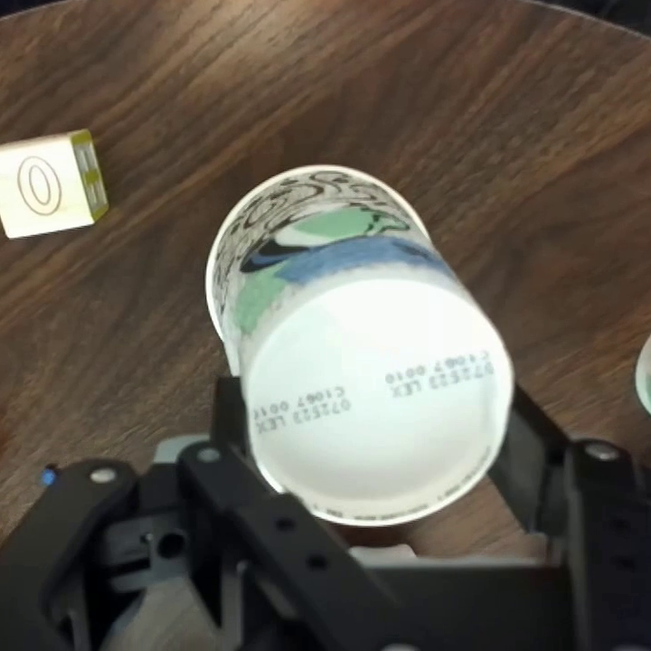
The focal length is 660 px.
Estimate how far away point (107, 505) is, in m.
0.104
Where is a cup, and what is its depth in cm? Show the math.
Location: (367, 355)
Endpoints: (241, 377), (479, 308)
Apparent size = sqrt((479 - 241)^2 + (377 - 308)^2) = 248 px
Physical size ≈ 5.4 cm
Distance = focal length * physical size / apparent size = 660 * 5.4 / 248 = 14.4 cm
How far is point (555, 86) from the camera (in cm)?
23.9
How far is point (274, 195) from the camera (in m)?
0.222
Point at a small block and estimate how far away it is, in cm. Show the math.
Location: (45, 179)
Endpoints: (36, 138), (55, 231)
Apparent size = sqrt((55 - 36)^2 + (231 - 138)^2) = 95 px
Physical size ≈ 3.0 cm
Distance = focal length * physical size / apparent size = 660 * 3.0 / 95 = 20.8 cm
